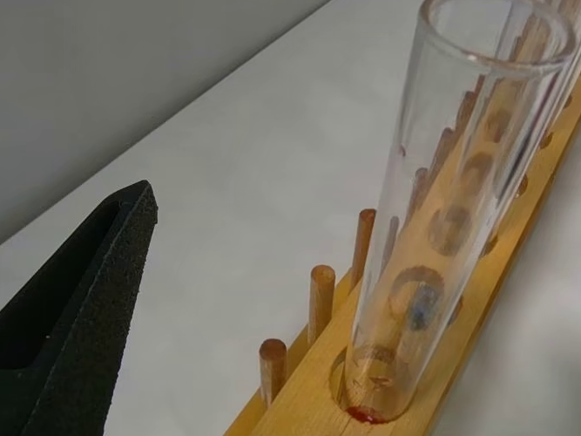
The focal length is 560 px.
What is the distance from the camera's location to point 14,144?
27.7 cm

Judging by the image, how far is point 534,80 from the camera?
60mm

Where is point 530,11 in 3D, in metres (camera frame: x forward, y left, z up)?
(0.067, -0.030, 0.025)

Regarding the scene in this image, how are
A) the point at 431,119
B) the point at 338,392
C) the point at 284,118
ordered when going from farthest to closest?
1. the point at 284,118
2. the point at 338,392
3. the point at 431,119

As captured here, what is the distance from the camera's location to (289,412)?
135 millimetres

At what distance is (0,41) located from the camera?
0.249 m

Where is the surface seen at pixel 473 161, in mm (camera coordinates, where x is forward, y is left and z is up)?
(71, -24, 7)

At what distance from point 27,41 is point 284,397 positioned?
8.21 inches

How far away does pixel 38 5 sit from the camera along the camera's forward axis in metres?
0.256

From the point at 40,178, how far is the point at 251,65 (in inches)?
6.33

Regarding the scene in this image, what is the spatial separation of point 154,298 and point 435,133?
0.215 m

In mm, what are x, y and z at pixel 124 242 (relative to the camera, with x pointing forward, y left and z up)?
(106, 30, -5)

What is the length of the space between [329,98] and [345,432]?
0.266 m

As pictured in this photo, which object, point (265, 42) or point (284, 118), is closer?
point (284, 118)

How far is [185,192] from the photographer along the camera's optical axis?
1.015ft

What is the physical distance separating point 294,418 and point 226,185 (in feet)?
0.634

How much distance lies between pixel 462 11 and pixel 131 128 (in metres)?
0.293

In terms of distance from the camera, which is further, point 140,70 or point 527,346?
point 140,70

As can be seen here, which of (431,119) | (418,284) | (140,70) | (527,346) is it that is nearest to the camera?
(431,119)

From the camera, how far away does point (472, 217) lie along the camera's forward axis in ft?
0.268

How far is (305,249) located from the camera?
0.282m

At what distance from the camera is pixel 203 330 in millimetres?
252

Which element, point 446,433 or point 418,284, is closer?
point 418,284
